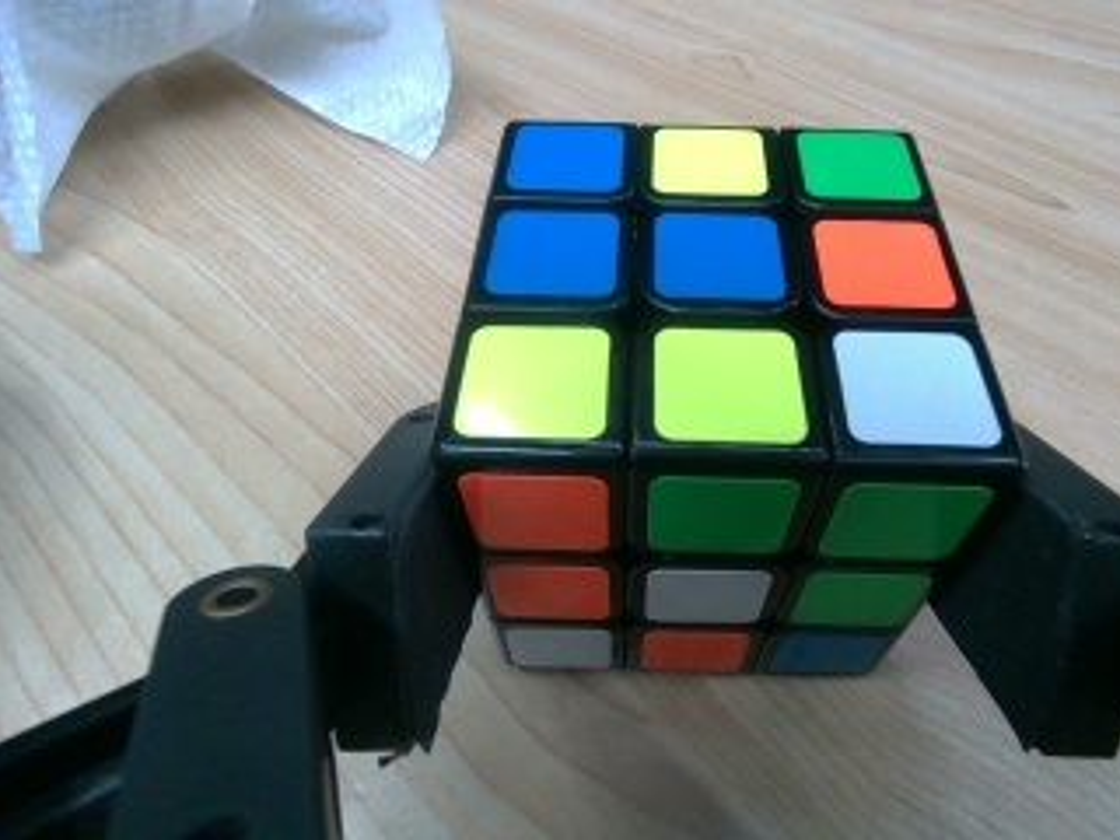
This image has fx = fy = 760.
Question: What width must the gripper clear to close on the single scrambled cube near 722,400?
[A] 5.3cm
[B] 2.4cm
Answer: A

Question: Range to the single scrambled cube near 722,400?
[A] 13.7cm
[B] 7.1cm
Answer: B

